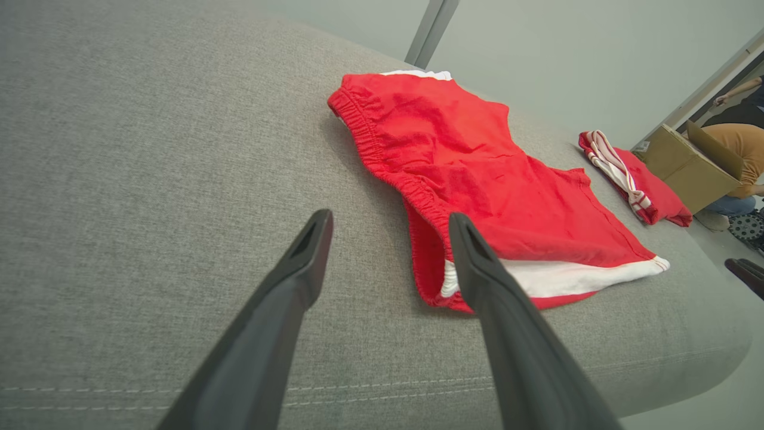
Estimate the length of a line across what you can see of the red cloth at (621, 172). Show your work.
Real size ~ 20.6 cm
Endpoints: (580, 134), (678, 225)
Apparent size = sqrt((678 - 580)**2 + (225 - 134)**2) = 134 px
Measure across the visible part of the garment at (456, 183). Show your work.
Real size ~ 24.6 cm
Endpoints: (356, 75), (566, 303)
Apparent size = sqrt((566 - 356)**2 + (303 - 75)**2) = 310 px
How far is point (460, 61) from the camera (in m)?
0.764
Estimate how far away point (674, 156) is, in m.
0.908
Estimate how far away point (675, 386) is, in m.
0.288
